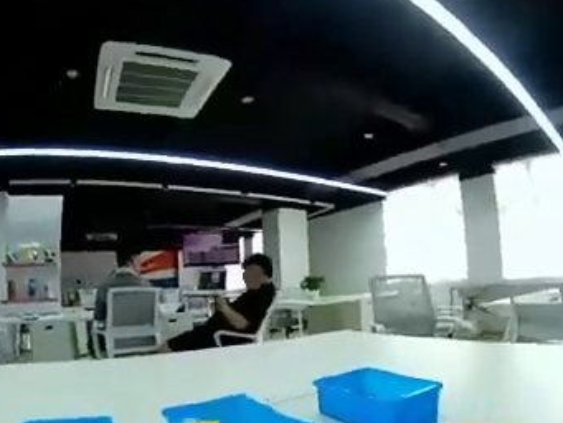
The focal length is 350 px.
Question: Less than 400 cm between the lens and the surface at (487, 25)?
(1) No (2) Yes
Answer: (2) Yes

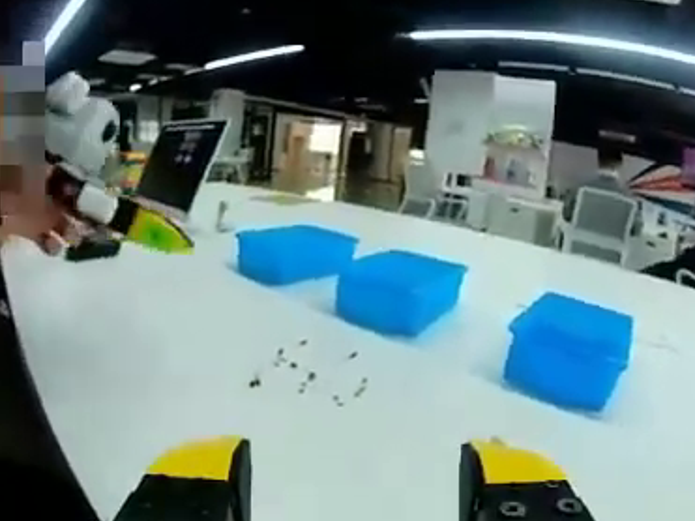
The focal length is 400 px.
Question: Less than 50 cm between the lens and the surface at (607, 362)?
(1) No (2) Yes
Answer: (2) Yes

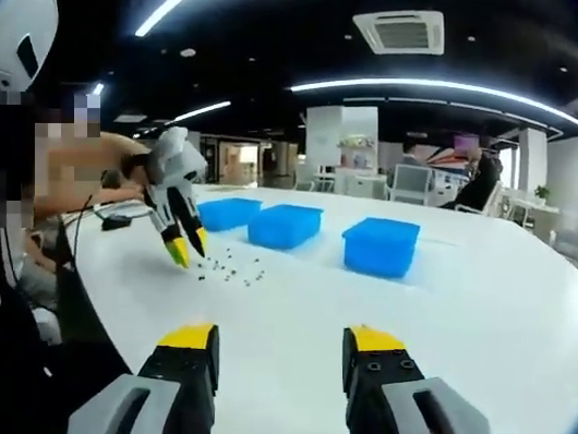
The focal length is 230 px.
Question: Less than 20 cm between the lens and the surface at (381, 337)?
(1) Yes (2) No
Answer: (1) Yes

